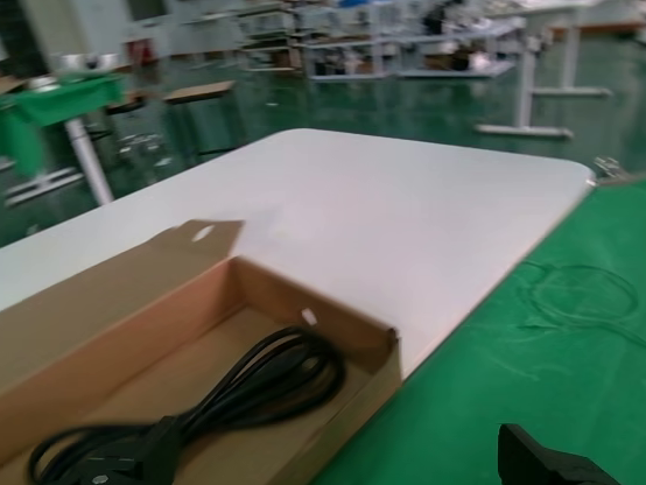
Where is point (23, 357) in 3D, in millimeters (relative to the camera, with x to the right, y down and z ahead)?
(-206, 79, 308)

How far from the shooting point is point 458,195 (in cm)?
51.2

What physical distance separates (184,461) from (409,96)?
160.14 inches

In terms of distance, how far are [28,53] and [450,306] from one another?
21.366ft

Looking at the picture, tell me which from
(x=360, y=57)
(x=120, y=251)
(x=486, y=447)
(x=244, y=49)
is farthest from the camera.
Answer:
(x=244, y=49)

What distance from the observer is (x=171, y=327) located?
0.347 m

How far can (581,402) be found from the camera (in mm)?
272

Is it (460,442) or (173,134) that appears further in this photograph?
(173,134)

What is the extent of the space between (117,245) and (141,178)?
2829 millimetres

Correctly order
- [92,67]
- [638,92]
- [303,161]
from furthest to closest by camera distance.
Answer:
[638,92] → [92,67] → [303,161]

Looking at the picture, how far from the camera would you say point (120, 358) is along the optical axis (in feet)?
1.050

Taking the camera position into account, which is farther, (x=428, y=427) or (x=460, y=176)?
(x=460, y=176)

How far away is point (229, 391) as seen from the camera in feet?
0.996

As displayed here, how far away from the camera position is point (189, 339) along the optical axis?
36.1 cm

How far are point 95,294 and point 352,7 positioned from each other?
15.356 ft

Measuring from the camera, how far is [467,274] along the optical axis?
38.9cm

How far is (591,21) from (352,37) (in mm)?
2198

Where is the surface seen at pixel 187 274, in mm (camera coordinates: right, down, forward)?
(-110, 26, 370)

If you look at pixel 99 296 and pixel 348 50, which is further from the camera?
pixel 348 50

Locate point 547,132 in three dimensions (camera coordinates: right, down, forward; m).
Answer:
(1.297, -0.636, 2.656)

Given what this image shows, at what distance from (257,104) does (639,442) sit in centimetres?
457.2

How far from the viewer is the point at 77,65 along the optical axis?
7.117ft

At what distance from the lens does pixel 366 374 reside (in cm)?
30.9
